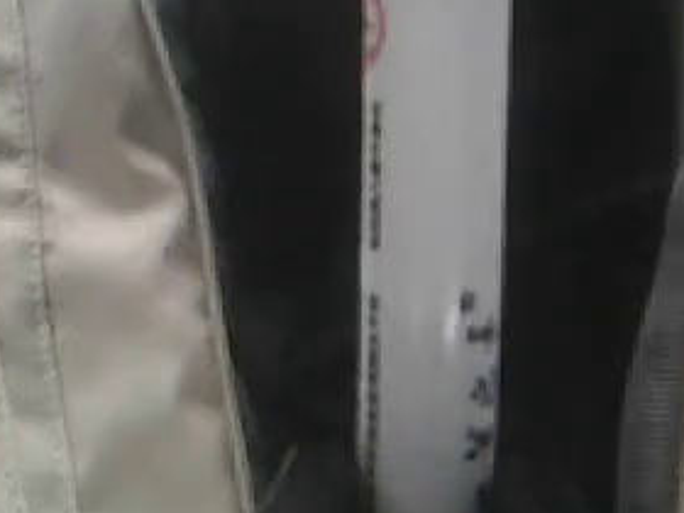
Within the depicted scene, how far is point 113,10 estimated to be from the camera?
306mm

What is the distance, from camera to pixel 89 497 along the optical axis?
27.0 cm

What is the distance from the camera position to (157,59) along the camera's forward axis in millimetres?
312

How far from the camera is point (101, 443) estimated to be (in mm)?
275

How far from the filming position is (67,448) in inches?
10.75

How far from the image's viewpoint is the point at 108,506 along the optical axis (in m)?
0.270

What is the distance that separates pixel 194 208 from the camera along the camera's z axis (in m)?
0.308
